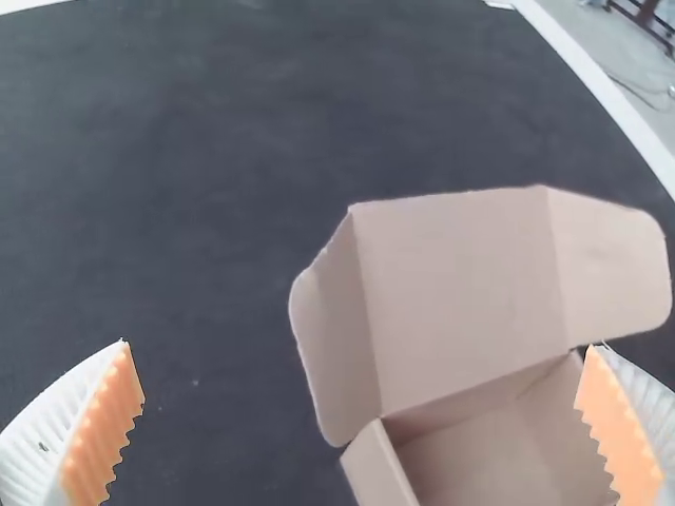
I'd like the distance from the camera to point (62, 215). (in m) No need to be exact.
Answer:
0.47 metres or so.
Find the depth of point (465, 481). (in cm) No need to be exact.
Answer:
42 centimetres or so.
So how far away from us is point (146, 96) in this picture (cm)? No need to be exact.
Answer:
Approximately 59 centimetres.
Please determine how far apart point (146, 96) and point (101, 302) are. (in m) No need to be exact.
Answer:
It comes to 0.27 metres.
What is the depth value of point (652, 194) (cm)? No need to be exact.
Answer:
Roughly 75 centimetres from the viewpoint.
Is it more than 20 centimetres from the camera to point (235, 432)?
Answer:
Yes.
